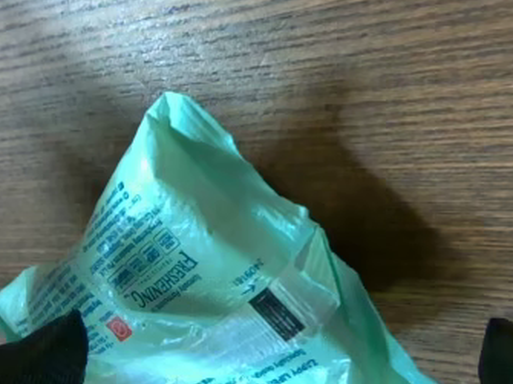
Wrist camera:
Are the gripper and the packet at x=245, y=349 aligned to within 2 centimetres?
Yes.
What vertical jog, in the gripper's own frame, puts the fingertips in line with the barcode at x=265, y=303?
Up by 0.7 centimetres.
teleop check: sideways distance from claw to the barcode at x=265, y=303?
Left by 0.3 centimetres.
